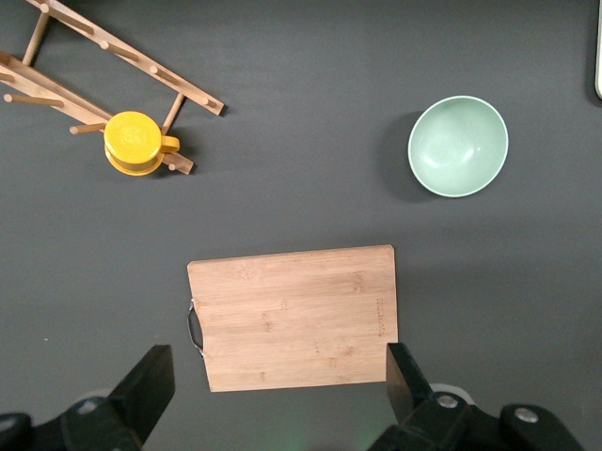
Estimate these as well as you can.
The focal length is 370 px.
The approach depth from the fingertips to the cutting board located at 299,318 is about 425 millimetres.
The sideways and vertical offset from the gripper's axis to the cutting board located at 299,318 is 3 millimetres to the right and 123 millimetres down.
